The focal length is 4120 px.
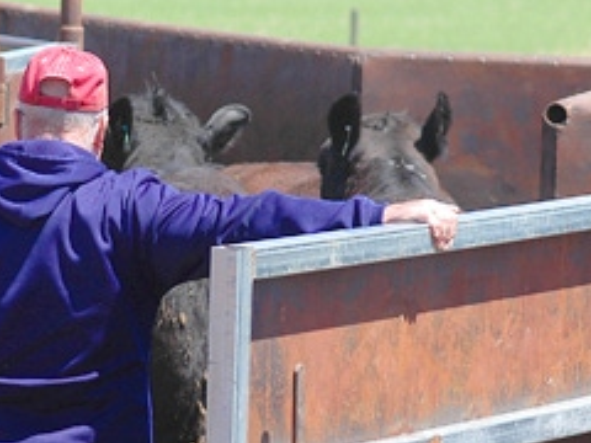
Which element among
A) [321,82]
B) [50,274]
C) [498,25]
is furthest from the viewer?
[498,25]

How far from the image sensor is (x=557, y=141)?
13585 mm

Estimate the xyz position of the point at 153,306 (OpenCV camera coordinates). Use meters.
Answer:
(-0.29, 0.17, 8.38)

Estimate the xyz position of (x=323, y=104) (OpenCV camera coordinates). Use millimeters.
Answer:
(122, -504, 17731)

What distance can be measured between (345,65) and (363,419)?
8904mm

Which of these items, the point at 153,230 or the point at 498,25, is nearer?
the point at 153,230

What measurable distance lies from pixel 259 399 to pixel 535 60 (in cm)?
929

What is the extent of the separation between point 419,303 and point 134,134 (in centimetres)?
627

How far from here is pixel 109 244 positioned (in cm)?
808

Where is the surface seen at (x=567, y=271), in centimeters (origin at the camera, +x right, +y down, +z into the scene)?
(63, 12, 954)

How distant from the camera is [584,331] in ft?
31.8

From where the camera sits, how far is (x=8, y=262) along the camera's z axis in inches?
317

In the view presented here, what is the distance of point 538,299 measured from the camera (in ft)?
30.9

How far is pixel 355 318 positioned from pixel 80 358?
80cm

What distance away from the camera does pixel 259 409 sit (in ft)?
27.2

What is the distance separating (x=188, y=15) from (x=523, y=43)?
368 inches

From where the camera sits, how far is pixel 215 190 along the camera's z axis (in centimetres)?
1326

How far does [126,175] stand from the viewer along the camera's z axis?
27.2 feet

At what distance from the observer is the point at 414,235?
8.61 meters

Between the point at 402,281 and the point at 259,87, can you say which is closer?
the point at 402,281

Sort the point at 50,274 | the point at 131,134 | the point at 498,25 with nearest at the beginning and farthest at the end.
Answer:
1. the point at 50,274
2. the point at 131,134
3. the point at 498,25

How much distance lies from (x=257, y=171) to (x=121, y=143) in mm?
2209

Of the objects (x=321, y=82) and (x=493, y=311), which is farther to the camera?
(x=321, y=82)
